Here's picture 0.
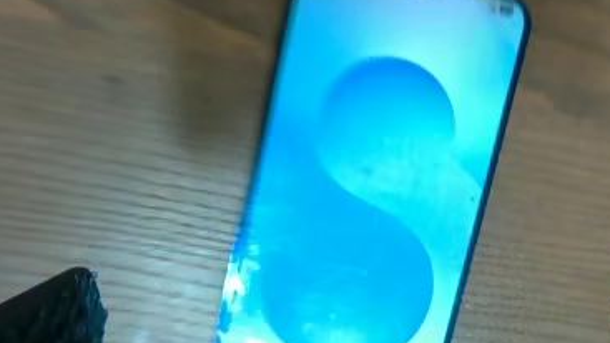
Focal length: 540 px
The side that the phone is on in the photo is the right.
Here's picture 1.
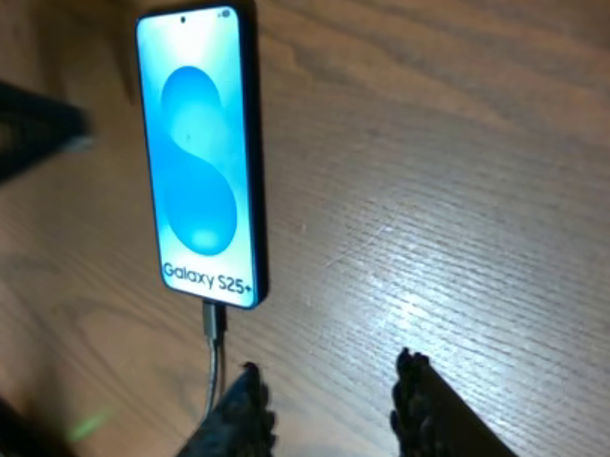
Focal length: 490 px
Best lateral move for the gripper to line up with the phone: left.
